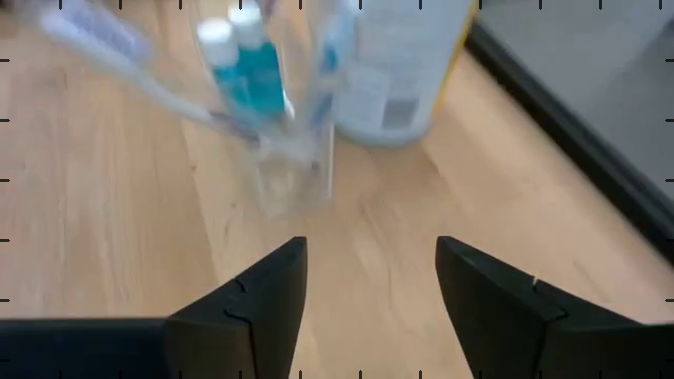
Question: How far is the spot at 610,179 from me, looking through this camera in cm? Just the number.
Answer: 26.5

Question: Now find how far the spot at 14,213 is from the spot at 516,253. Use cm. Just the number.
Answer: 36.6

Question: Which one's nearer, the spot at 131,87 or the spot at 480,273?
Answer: spot at 480,273

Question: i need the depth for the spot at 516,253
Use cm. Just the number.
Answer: 24.2

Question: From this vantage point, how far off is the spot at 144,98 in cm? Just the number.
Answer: 31.4

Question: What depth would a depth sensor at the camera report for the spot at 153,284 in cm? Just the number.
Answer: 22.2

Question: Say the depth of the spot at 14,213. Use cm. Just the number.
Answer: 24.6

